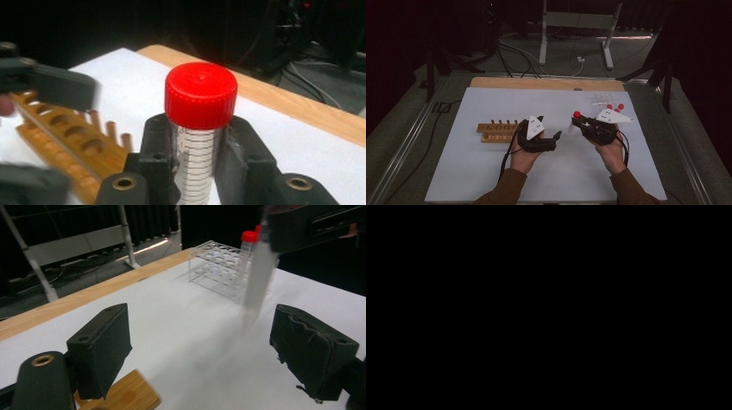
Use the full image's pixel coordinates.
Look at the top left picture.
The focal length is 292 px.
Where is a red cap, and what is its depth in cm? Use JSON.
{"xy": [201, 95], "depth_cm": 7.3}
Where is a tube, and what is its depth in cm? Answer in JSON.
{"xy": [193, 189], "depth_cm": 9.3}
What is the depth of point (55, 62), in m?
1.25
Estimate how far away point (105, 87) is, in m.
0.52
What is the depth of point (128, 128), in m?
0.42
